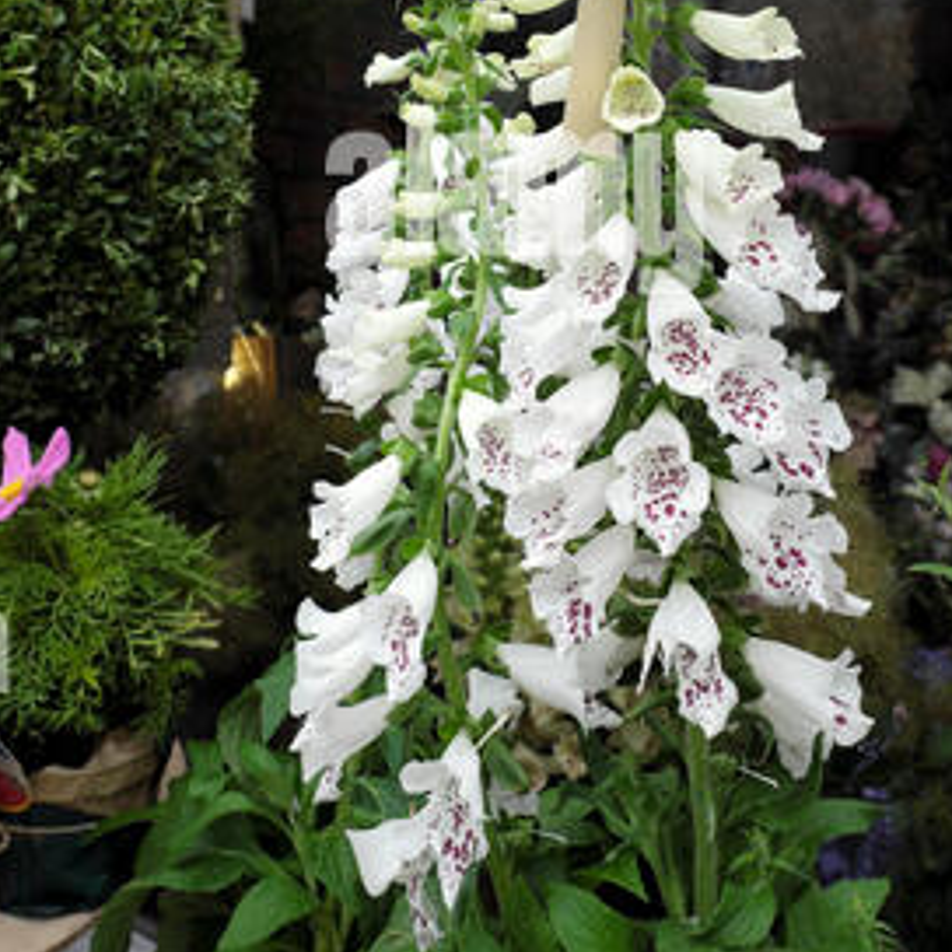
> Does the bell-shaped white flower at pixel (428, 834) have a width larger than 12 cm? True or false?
False
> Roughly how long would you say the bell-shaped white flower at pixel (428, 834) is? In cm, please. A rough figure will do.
7 cm
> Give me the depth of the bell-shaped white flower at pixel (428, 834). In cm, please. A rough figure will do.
63 cm
